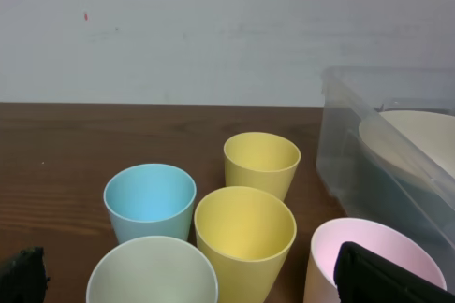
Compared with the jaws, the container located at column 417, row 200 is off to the right.
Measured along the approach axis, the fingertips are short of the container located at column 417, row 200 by 109 mm.
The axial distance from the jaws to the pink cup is 102 mm.
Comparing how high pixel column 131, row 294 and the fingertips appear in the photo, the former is lower.
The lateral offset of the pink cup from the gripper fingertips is 142 mm to the right.
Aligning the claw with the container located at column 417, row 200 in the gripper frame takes 168 mm to the right and 54 mm down.
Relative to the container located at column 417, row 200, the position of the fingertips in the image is lower.
